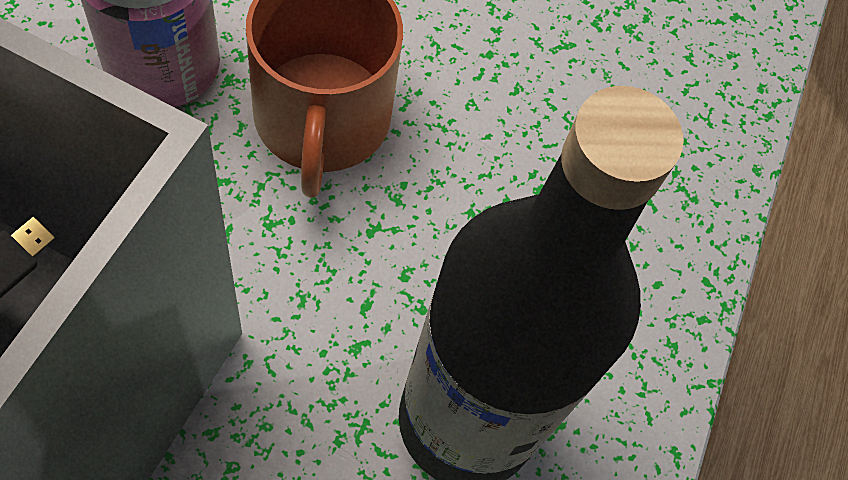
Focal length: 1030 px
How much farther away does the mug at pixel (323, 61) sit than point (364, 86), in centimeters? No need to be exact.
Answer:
10
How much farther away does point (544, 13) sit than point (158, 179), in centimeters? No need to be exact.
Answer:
32
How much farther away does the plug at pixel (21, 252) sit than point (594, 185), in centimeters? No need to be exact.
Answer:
12
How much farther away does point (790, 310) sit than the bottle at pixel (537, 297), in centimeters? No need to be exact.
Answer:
109
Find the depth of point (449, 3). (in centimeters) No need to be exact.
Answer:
66
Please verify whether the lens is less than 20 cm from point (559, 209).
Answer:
No
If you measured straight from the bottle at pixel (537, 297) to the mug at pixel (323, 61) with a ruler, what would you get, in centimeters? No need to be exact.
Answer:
33
